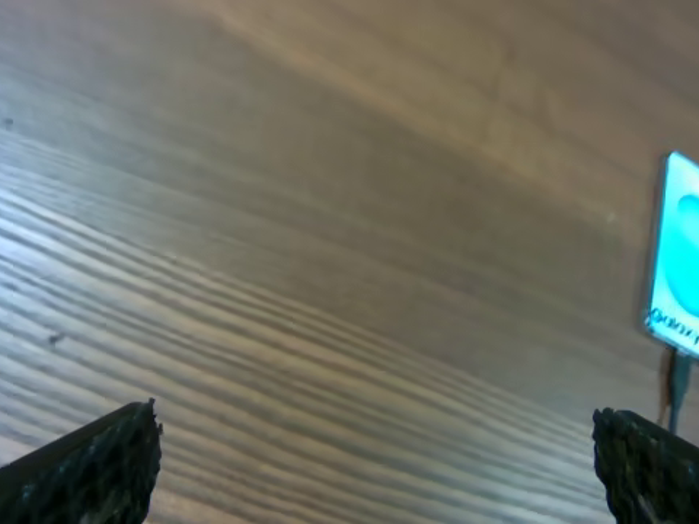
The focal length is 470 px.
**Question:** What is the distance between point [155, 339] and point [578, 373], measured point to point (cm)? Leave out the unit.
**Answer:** 22.0

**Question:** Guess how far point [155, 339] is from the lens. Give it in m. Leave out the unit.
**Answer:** 0.199

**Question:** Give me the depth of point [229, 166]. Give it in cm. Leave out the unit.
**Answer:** 22.8

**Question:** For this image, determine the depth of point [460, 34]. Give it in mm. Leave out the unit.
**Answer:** 301

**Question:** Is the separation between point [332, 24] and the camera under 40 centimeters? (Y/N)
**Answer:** Y

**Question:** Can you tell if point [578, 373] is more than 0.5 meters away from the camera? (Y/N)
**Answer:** N

